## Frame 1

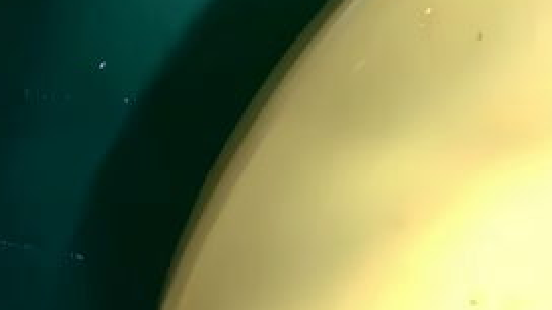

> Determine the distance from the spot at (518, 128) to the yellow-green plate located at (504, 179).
0.8 cm.
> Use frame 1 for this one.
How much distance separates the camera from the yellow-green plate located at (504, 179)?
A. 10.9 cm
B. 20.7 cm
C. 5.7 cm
A. 10.9 cm
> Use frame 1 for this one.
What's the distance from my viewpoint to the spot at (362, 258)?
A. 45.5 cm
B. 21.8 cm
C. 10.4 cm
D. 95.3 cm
C. 10.4 cm
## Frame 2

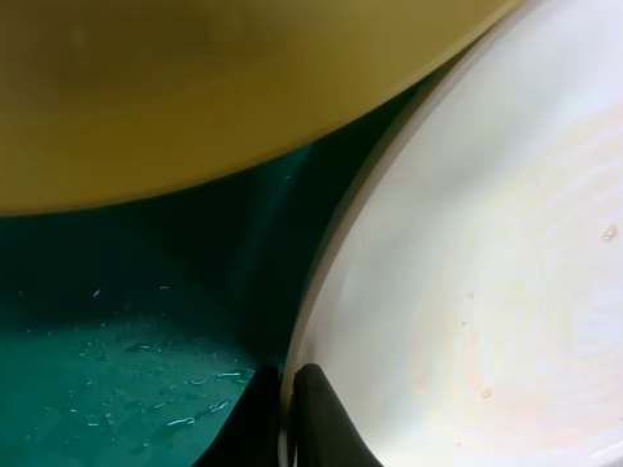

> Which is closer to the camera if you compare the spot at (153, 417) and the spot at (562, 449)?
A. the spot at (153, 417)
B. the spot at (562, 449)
A. the spot at (153, 417)
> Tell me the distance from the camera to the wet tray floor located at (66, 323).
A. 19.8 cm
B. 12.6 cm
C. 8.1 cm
C. 8.1 cm
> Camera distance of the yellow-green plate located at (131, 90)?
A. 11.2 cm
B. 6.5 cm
B. 6.5 cm
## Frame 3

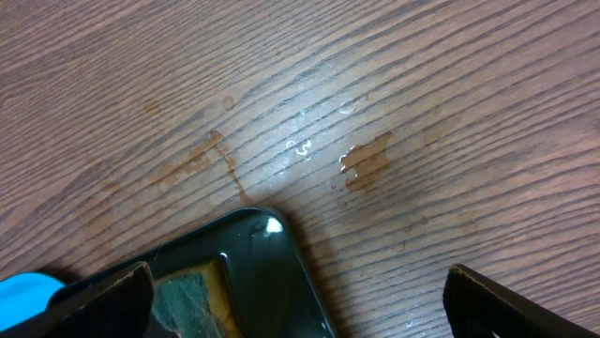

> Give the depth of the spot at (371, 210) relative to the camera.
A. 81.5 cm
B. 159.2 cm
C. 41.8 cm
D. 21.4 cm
D. 21.4 cm
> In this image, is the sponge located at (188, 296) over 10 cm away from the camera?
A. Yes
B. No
A. Yes
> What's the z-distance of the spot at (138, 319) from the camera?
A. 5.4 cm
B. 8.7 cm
B. 8.7 cm
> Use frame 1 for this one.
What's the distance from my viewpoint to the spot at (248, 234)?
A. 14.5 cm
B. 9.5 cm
B. 9.5 cm
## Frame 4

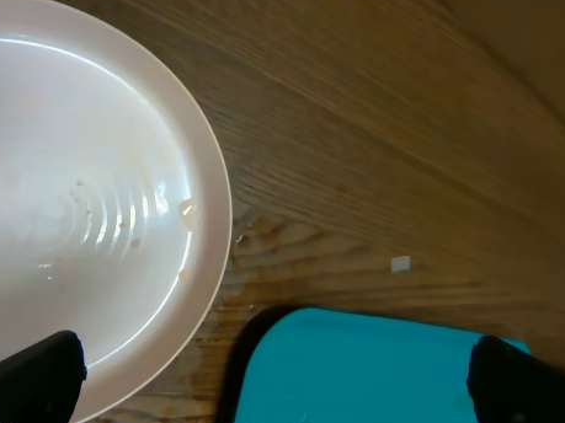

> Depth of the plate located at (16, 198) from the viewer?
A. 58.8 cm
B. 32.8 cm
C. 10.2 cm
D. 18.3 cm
D. 18.3 cm
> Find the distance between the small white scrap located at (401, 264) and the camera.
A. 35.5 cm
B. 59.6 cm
A. 35.5 cm
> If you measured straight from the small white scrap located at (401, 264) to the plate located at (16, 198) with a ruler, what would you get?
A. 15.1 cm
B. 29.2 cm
B. 29.2 cm
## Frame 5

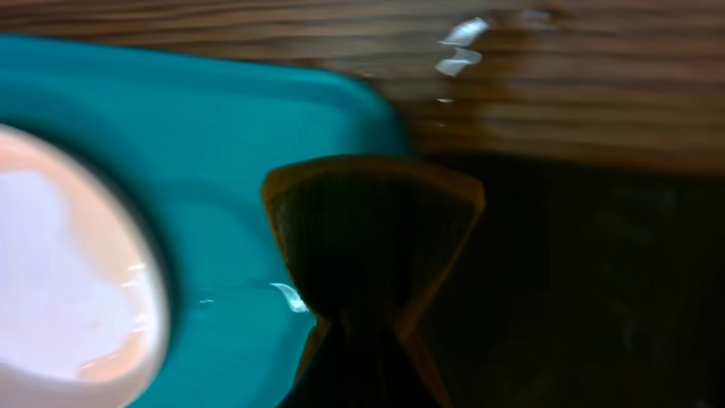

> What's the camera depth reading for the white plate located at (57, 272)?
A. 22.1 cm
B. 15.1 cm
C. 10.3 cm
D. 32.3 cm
A. 22.1 cm
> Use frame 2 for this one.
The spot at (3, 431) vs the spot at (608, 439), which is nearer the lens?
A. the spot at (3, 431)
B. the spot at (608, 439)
A. the spot at (3, 431)
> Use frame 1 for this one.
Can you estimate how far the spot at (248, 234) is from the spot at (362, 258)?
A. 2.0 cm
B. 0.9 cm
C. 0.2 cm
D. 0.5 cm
A. 2.0 cm
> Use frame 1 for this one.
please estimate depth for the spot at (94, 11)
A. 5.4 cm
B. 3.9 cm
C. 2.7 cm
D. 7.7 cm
D. 7.7 cm
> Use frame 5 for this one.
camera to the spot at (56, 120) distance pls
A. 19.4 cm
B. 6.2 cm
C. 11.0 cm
A. 19.4 cm
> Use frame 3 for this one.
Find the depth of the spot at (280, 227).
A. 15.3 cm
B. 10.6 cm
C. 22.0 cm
C. 22.0 cm
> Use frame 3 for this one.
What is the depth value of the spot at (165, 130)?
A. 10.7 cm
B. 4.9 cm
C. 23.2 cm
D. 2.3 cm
C. 23.2 cm
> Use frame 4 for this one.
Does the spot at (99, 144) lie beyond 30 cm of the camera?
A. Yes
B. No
B. No
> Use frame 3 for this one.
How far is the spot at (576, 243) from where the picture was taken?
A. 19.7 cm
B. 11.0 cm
A. 19.7 cm
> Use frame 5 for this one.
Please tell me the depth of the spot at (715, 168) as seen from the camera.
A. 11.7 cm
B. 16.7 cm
B. 16.7 cm
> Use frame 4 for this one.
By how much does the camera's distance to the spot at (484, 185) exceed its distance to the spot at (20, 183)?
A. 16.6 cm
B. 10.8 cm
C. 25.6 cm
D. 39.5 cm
C. 25.6 cm
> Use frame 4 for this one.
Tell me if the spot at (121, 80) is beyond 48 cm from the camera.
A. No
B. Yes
A. No
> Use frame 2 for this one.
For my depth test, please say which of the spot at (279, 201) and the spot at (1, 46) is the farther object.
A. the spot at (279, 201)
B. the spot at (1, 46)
A. the spot at (279, 201)
